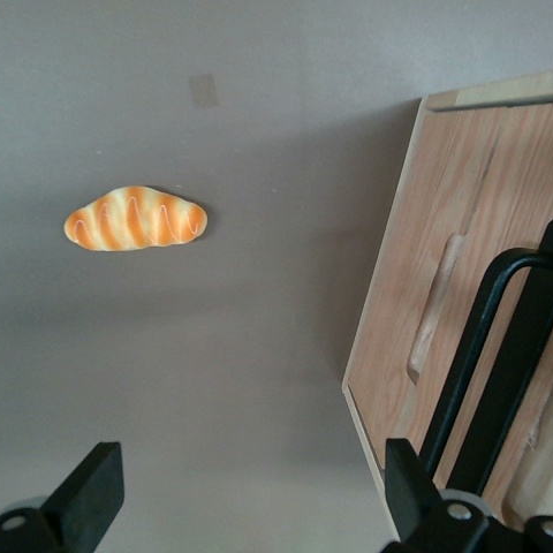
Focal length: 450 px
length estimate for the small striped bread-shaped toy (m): 0.135
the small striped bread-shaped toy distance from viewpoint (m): 0.426
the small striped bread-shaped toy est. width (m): 0.059
